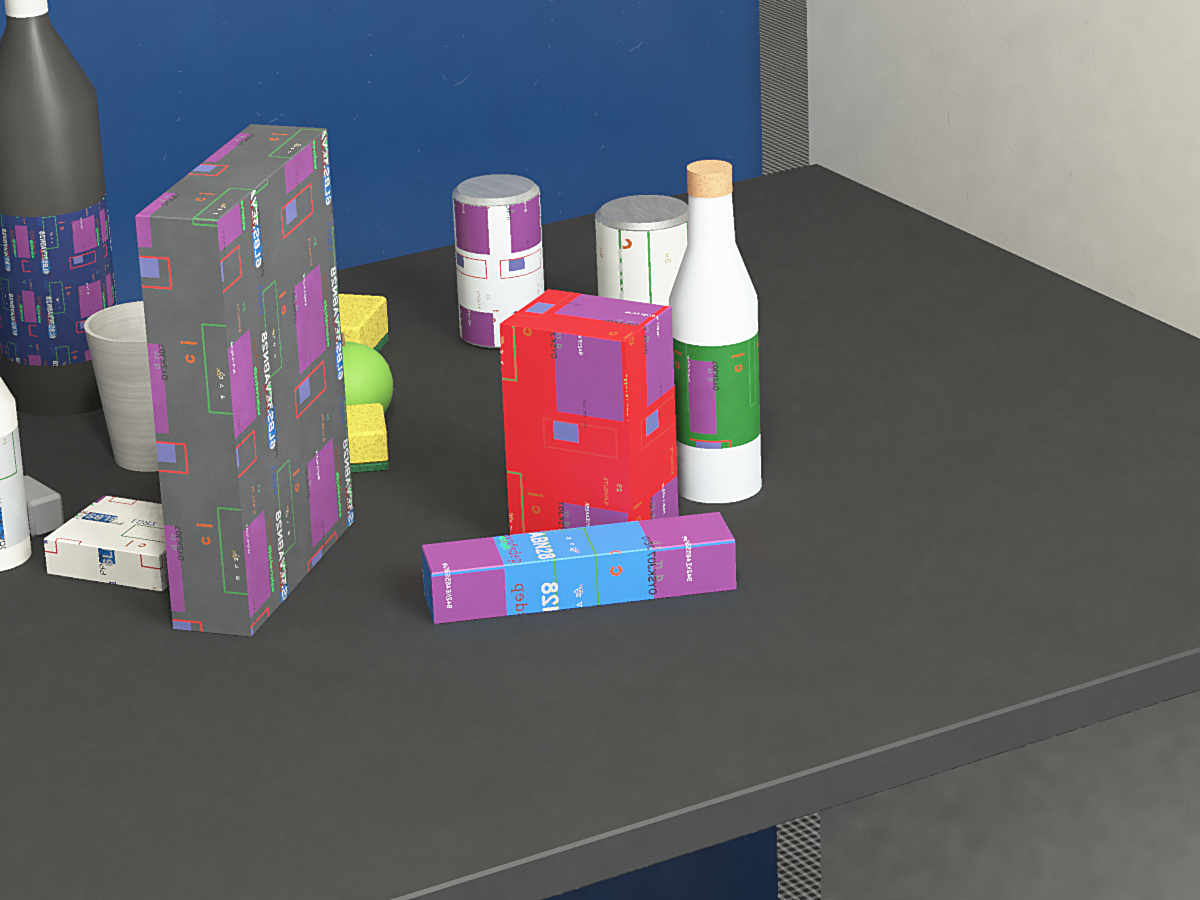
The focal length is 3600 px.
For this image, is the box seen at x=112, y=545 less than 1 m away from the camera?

no

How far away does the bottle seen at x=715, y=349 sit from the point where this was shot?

2.41 m

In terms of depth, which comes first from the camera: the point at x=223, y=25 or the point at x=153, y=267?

the point at x=153, y=267

